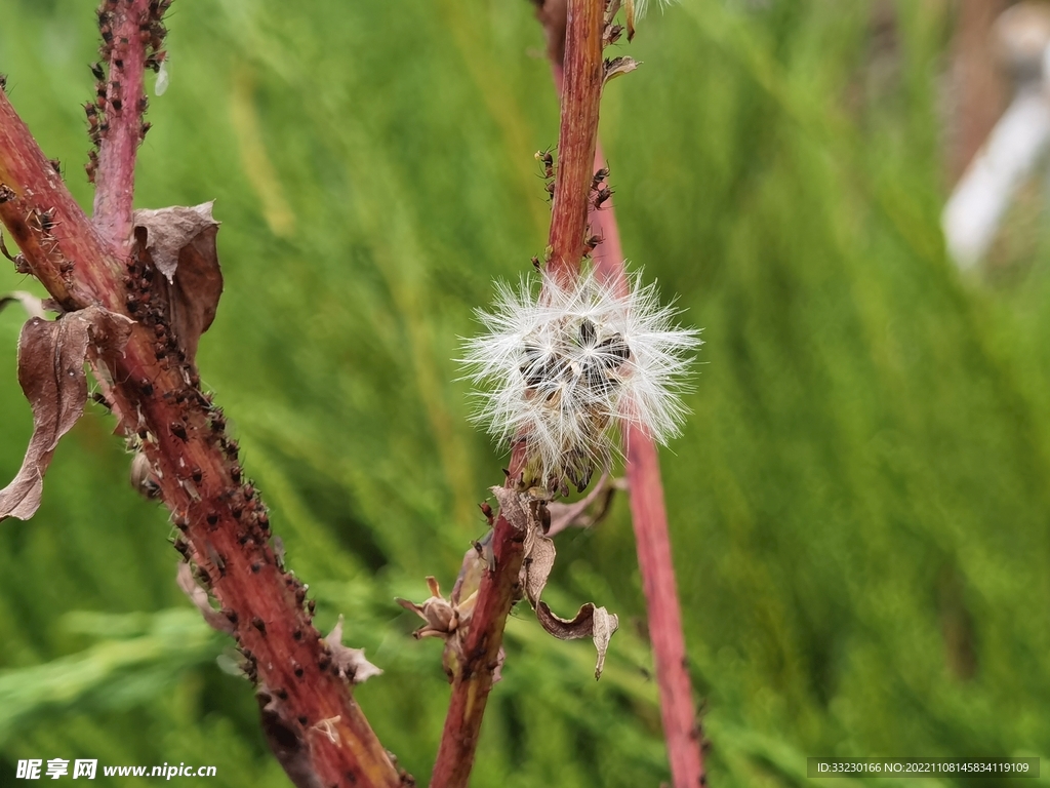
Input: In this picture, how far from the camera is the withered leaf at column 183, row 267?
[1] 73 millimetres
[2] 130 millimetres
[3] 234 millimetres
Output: 2
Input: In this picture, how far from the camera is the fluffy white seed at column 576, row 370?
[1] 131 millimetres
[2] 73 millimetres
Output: 1
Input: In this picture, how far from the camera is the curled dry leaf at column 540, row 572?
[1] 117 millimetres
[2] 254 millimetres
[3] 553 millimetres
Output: 1
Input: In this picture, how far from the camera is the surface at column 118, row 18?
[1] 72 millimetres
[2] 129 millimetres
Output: 2
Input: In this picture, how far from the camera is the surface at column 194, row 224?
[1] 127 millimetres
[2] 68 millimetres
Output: 1
